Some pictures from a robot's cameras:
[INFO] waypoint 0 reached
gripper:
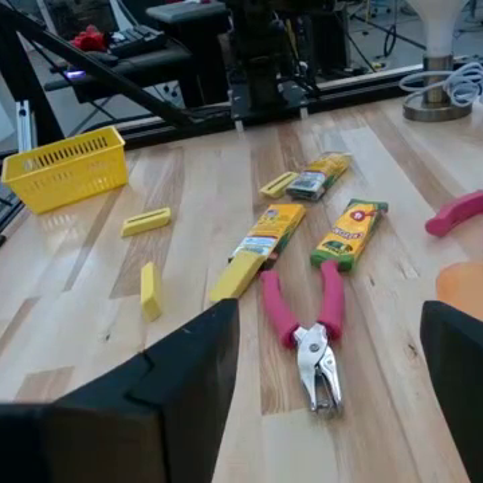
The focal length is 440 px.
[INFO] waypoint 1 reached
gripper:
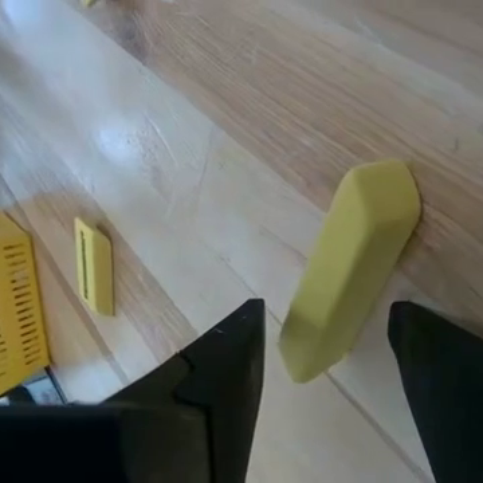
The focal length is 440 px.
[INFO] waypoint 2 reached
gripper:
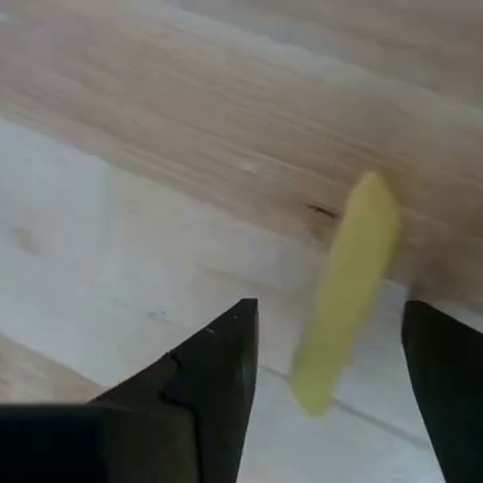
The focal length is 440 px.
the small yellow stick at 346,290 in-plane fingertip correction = right: 0.4 centimetres and up: 0.5 centimetres
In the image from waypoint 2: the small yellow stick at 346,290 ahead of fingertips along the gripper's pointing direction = 0.5 centimetres
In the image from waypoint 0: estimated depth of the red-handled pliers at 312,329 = 29.6 centimetres
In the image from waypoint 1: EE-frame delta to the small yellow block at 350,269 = right: 0.4 centimetres, up: 1.4 centimetres and back: 0.3 centimetres
